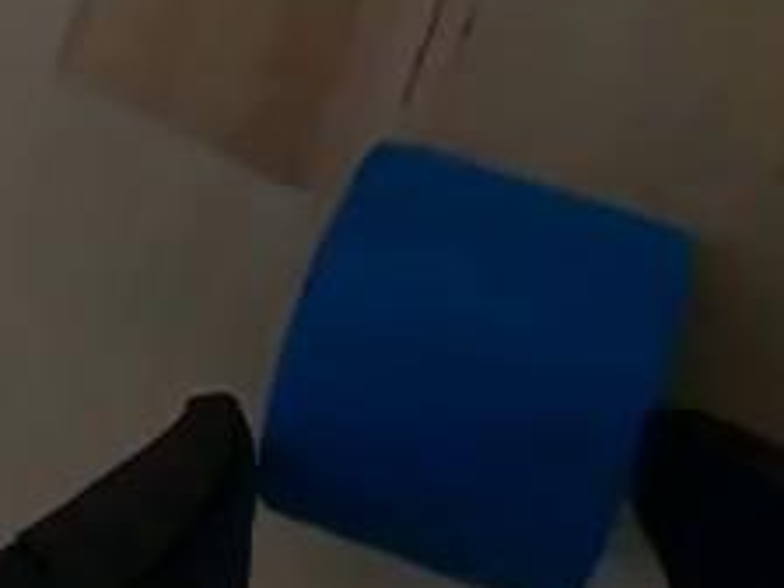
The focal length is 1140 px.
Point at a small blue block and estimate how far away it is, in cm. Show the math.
Position in the image: (292, 414)
Edge pixels: (405, 558), (538, 186)
Size in the image = √((538 − 405)² + (558 − 186)²) = 395 px
Physical size ≈ 3.2 cm
Distance = focal length × physical size ÷ size in the image = 1140 × 3.2 ÷ 395 = 9.2 cm
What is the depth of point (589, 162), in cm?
9.8
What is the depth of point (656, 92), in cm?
9.6
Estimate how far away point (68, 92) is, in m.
0.108
